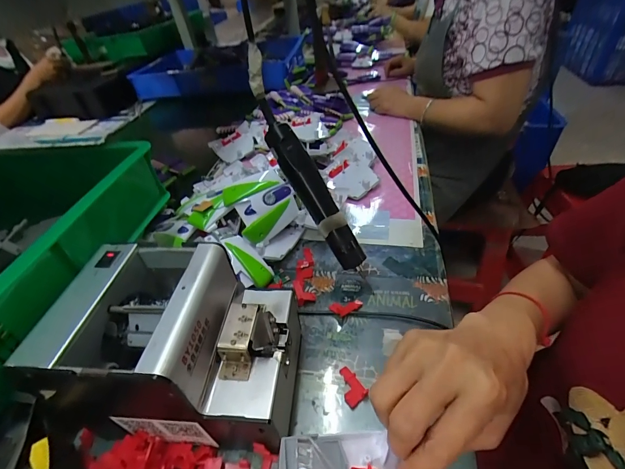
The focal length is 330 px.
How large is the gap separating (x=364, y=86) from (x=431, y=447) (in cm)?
95.6

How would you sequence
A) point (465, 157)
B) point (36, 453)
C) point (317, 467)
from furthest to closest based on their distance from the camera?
point (465, 157)
point (36, 453)
point (317, 467)

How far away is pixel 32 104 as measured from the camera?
3.301ft

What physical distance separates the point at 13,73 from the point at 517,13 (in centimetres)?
142.8

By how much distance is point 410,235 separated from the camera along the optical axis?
0.481 metres

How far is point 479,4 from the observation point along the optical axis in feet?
1.920

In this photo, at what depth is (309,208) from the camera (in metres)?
0.409

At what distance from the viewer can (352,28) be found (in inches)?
39.69

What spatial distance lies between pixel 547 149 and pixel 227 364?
1218 millimetres

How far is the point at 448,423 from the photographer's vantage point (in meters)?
0.169

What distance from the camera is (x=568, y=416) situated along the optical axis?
249 millimetres

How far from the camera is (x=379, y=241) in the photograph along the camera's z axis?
484mm

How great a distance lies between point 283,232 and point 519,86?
0.522m

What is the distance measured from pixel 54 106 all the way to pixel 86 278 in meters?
1.013

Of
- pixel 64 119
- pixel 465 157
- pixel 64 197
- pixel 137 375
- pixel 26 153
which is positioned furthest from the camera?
pixel 64 119

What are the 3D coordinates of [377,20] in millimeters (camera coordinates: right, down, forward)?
(211, -696, 1058)

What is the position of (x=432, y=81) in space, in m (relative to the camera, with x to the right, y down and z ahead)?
(0.289, -0.367, 0.782)

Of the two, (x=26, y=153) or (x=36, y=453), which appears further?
(x=26, y=153)

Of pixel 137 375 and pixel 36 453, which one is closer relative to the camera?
pixel 137 375

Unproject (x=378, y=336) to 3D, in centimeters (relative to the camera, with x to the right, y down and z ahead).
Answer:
(7.5, 11.6, 36.9)

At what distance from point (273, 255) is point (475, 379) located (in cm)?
32.3

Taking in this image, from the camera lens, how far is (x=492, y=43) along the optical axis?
55.9 cm

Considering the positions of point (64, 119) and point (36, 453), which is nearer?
point (36, 453)
